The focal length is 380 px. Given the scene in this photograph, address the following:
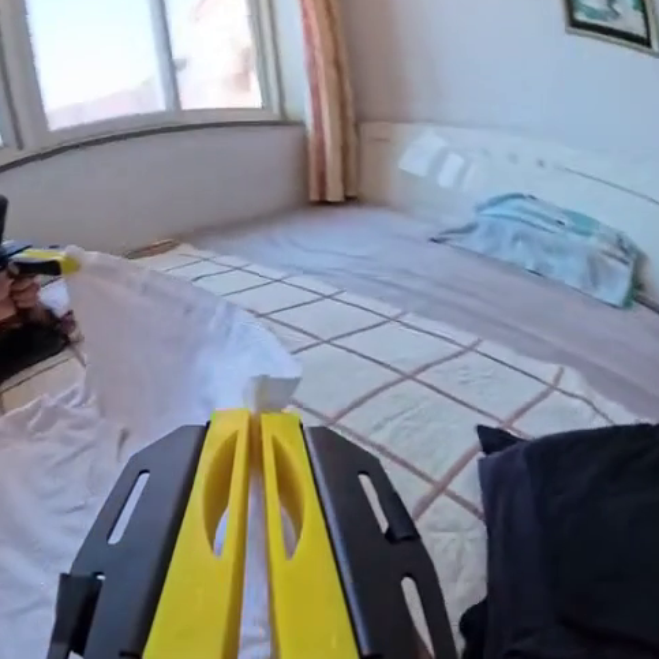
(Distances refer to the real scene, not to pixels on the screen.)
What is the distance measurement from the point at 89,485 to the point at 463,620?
0.51 meters

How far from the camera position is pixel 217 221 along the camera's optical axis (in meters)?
1.98

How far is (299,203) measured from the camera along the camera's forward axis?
236.6 cm

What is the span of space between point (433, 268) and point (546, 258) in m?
0.54

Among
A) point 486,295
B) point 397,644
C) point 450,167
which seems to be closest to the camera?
point 397,644

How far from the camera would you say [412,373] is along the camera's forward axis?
0.73 m

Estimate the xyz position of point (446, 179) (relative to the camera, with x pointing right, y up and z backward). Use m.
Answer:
(0.664, 0.870, -2.155)

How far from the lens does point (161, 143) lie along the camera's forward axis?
1694 millimetres

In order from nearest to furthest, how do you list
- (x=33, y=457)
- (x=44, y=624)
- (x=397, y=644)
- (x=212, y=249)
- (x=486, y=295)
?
1. (x=397, y=644)
2. (x=44, y=624)
3. (x=33, y=457)
4. (x=486, y=295)
5. (x=212, y=249)

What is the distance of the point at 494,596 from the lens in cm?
31.0

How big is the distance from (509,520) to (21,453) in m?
0.74

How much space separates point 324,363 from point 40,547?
0.57m

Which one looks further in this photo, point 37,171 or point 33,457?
point 37,171

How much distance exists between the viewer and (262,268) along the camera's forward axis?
1.30 meters

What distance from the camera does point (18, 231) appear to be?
4.208 ft

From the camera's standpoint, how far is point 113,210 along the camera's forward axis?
5.172 ft

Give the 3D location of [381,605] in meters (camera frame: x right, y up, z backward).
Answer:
(0.012, -0.049, -0.059)

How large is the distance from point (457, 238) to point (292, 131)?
1.17m

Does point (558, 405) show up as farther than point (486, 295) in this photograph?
No

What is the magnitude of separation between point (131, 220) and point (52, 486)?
4.939ft

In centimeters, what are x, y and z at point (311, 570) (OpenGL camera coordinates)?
(-0.2, -4.6, -6.4)

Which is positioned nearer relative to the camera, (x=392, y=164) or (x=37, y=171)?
(x=37, y=171)

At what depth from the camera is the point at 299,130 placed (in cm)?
225.2
